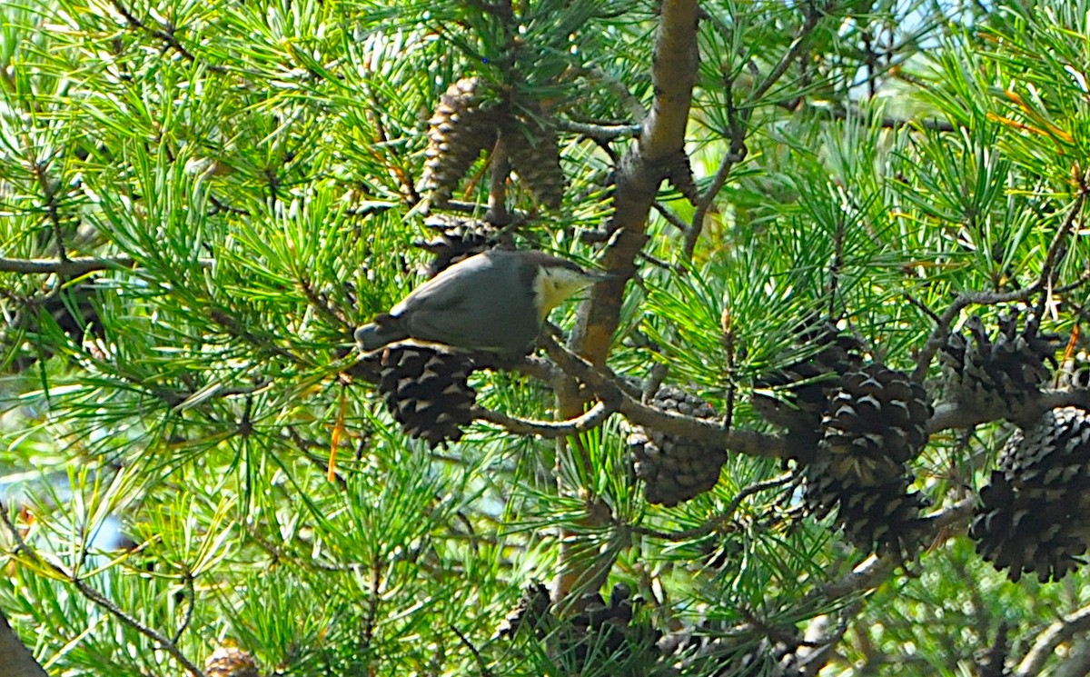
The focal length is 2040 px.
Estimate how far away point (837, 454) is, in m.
0.80
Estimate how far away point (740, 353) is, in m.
0.79
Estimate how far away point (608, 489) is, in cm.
88.7
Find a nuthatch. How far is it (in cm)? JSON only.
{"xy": [481, 302], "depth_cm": 78.4}
